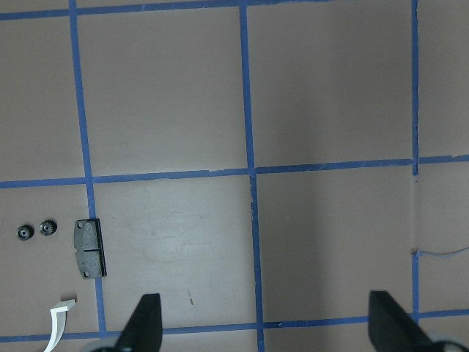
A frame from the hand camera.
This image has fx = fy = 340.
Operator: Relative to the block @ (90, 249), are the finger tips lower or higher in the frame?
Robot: lower
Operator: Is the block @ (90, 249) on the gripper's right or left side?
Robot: left
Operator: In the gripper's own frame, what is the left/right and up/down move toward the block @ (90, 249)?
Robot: 9.0 in left, 3.4 in down
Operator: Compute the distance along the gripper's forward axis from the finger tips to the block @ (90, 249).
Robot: 12.9 in
